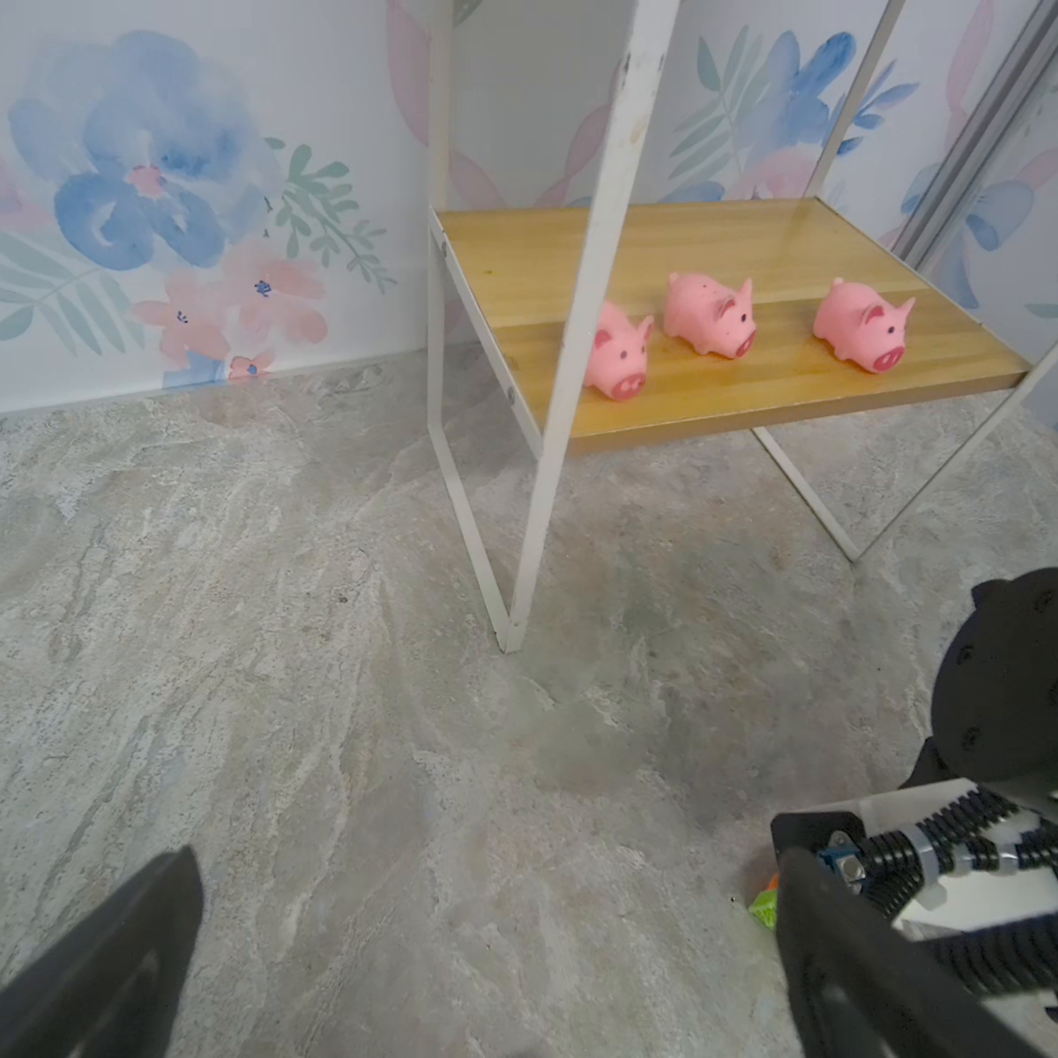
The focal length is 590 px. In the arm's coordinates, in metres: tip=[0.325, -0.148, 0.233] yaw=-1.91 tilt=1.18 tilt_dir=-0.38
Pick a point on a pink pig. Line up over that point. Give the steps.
Pink pig: at (862, 324)
Spot straight below the gripper: (435, 1014)
Offset right in the image ≈ 0.195 m
Offset up in the image ≈ 0.240 m
Image right, in the arm's axes = (cos(yaw), sin(yaw)) = (cos(-1.91), sin(-1.91)) = (-0.333, -0.943)
Image up, in the arm's axes = (-sin(yaw), cos(yaw)) = (0.943, -0.333)
Move = offset right · image right + offset up · image up = 0.195 · (-0.333, -0.943) + 0.240 · (0.943, -0.333) = (0.161, -0.264) m
Target = tip + move = (0.325, -0.148) + (0.161, -0.264) = (0.486, -0.412) m
Length of the move = √(0.161² + (-0.264)²) = 0.309 m
Lined up to begin with (within 0.02 m)? 0.309 ≥ 0.02, so no
